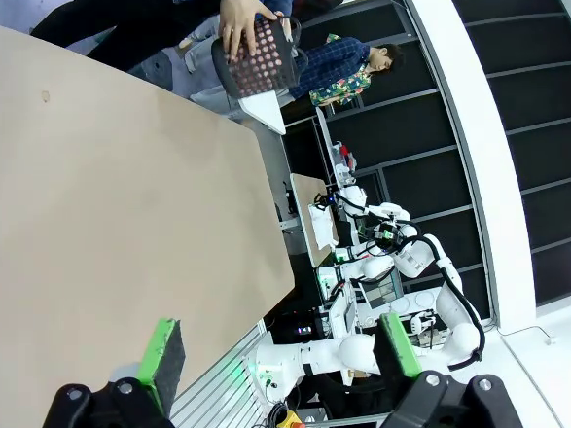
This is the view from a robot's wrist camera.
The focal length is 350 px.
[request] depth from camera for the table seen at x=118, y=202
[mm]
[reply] The depth is 516mm.
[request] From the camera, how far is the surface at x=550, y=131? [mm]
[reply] It's about 3333mm away.
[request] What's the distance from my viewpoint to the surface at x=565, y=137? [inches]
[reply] Maybe 128.5in.
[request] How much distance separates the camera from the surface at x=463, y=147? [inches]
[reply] That's 150.1in.
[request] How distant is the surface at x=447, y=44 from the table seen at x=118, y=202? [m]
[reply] About 4.319m.
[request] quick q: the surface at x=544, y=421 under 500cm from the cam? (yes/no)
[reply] Yes.
